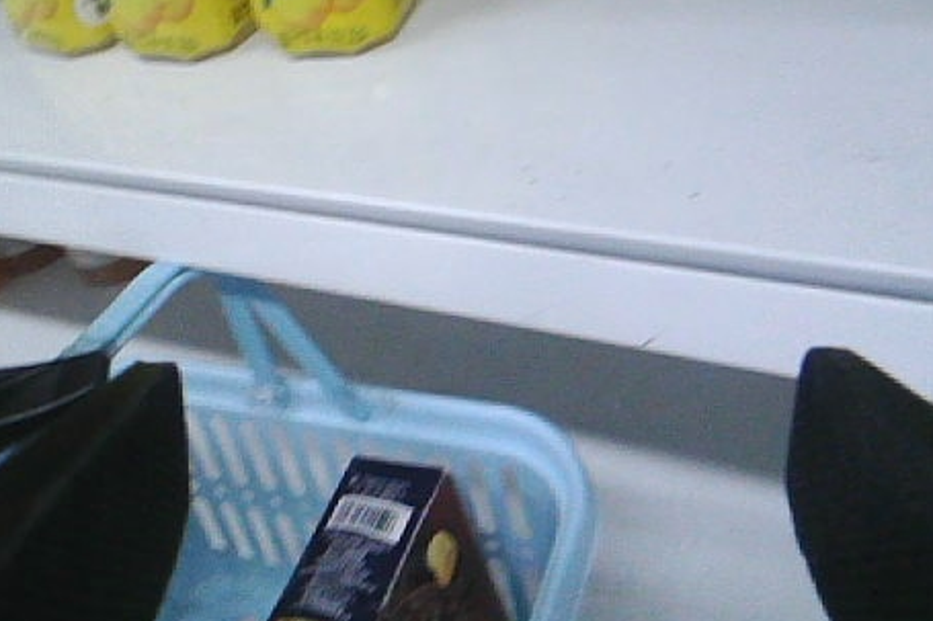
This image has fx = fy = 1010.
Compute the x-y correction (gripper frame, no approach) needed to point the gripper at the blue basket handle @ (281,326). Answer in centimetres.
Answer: 8.1 cm left, then 14.0 cm down.
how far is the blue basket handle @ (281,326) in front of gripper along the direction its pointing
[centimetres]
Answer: 27.2 cm.
